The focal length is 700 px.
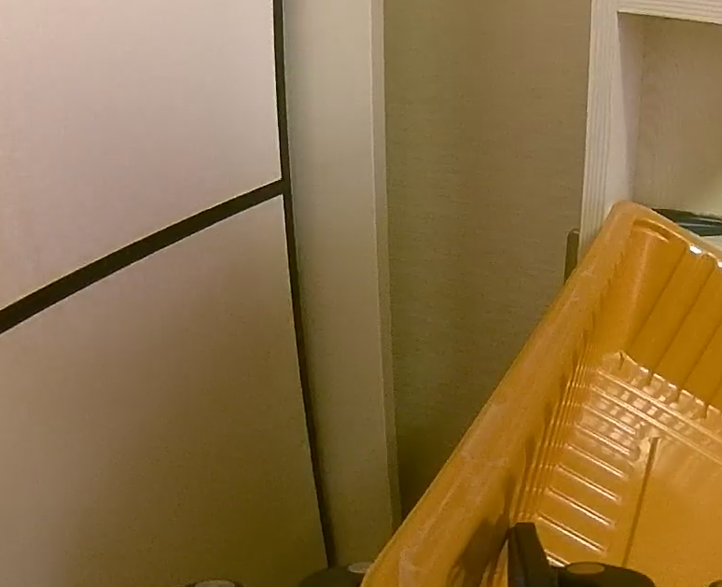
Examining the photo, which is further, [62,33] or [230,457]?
[230,457]

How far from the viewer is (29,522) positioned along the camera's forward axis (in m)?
0.323

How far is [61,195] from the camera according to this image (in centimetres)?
32.3

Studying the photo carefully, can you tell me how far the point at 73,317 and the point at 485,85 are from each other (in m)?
0.296

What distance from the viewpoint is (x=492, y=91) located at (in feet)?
1.476

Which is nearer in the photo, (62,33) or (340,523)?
(62,33)

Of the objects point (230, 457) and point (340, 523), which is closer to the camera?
point (230, 457)

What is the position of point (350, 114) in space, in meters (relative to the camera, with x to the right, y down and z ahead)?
(-0.009, -0.118, 0.450)

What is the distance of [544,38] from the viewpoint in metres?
0.420

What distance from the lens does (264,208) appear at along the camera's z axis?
46.5 centimetres

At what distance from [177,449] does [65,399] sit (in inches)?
3.93

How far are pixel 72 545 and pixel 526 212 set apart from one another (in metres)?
0.360

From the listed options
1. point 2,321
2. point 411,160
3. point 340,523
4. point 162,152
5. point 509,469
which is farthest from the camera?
point 340,523

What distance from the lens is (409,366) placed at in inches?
22.11

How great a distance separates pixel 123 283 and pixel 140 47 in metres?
0.127

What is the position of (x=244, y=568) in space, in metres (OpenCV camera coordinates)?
(-0.093, 0.204, 0.493)

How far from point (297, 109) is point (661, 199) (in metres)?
0.246

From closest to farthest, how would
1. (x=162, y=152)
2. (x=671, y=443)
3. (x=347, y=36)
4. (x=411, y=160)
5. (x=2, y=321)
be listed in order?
(x=671, y=443)
(x=2, y=321)
(x=162, y=152)
(x=347, y=36)
(x=411, y=160)

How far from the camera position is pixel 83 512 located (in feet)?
1.168

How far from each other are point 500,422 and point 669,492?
133mm

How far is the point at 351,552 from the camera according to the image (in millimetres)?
611

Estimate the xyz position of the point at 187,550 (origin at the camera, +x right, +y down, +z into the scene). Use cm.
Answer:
(-12.1, 16.8, 43.7)

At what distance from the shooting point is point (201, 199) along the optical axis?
41.2 cm
